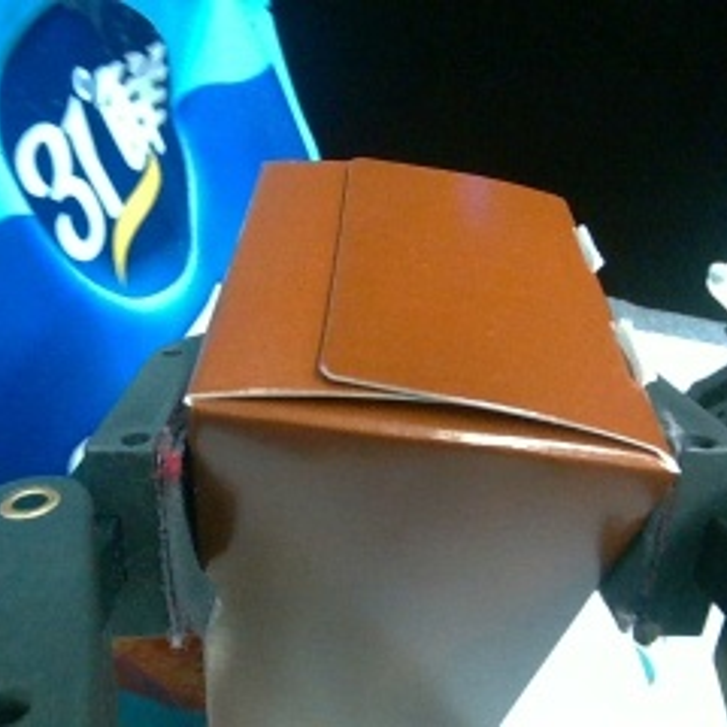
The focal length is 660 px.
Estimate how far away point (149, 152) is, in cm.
15.4
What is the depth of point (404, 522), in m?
0.080
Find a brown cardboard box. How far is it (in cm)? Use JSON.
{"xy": [434, 461], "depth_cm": 7.4}
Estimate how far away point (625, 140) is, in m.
0.662
